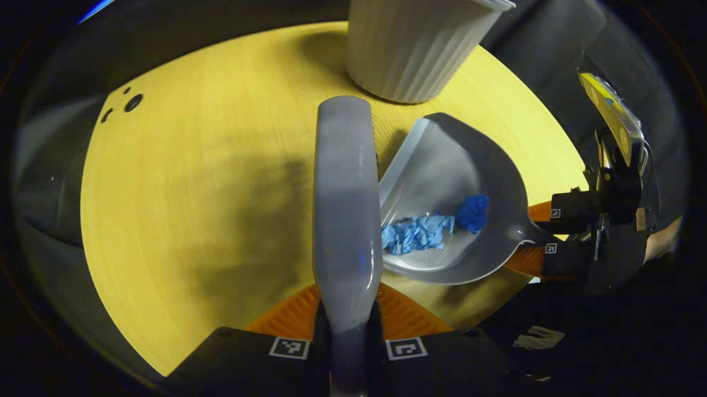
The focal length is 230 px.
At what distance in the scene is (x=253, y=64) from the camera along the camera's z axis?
304mm

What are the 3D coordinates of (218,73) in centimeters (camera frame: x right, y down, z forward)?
(-24.4, -25.0, 28.9)

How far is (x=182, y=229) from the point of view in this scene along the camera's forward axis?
203 millimetres

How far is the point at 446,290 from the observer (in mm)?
203

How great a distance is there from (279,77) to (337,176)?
0.288m

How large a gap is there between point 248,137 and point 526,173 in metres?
0.368

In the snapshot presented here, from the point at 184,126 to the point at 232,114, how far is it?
80mm

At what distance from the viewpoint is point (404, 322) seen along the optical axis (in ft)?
0.314

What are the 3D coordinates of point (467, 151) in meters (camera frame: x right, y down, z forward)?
(0.135, -0.061, 0.233)

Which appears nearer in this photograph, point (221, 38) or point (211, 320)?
point (211, 320)

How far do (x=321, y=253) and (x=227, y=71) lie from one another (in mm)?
401

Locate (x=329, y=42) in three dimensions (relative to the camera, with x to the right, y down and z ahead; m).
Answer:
(-0.045, -0.339, 0.332)

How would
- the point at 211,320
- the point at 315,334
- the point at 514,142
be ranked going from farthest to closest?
the point at 514,142
the point at 211,320
the point at 315,334

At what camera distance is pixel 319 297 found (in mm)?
120

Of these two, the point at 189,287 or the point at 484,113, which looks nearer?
the point at 189,287

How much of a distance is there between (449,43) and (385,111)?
0.131m

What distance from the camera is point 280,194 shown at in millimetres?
229

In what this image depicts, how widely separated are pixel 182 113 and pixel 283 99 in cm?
17.3

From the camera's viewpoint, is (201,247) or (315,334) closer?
(315,334)

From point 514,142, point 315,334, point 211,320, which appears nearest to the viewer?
point 315,334

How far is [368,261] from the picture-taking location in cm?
10.4

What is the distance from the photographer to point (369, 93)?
0.277 metres

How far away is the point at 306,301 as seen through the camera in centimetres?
11.6
